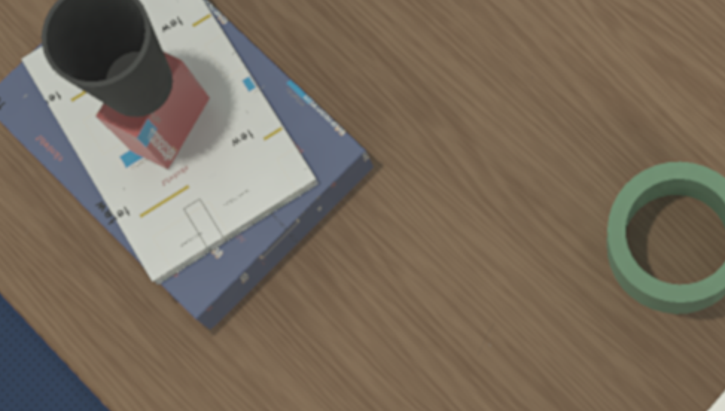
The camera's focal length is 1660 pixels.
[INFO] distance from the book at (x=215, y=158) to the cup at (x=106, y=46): 13.1 cm
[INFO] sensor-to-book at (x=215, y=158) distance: 118.8 cm
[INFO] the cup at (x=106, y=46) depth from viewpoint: 109.7 cm
